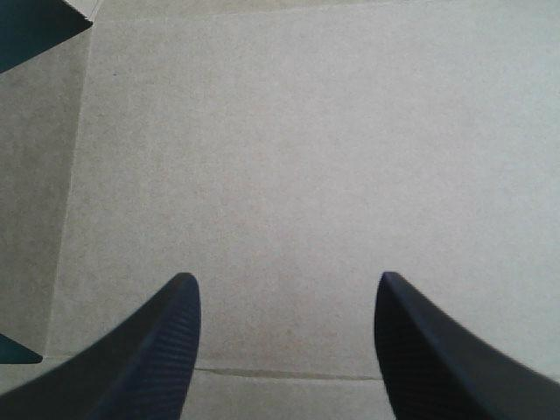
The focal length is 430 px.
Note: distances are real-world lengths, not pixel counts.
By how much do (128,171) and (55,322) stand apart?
86mm

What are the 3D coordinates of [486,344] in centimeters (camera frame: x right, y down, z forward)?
(3.9, 3.0, 8.3)

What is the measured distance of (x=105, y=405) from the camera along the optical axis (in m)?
0.063

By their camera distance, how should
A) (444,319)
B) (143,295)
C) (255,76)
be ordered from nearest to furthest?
(444,319)
(143,295)
(255,76)

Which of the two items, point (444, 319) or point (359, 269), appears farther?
point (359, 269)

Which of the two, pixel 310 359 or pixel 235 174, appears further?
pixel 235 174

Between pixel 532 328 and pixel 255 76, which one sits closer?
pixel 532 328

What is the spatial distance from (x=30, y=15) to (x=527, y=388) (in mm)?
320

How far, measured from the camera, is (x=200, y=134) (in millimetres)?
243

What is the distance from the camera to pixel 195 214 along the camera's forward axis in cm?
22.9

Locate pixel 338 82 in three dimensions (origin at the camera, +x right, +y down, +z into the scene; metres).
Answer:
(0.033, -0.060, 0.242)

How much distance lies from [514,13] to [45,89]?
276mm

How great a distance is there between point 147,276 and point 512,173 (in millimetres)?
189

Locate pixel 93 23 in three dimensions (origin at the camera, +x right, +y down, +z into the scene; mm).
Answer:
(-118, -106, 276)

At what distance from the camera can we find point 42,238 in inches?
9.28

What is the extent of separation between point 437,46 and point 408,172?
0.077m

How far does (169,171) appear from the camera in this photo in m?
0.238

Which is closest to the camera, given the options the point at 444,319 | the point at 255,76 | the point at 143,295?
the point at 444,319

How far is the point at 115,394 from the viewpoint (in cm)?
6.6

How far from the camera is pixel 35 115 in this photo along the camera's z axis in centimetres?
26.0

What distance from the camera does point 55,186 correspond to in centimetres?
24.4

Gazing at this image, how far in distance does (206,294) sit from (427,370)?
148 mm

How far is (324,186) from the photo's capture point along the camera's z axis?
0.224 metres
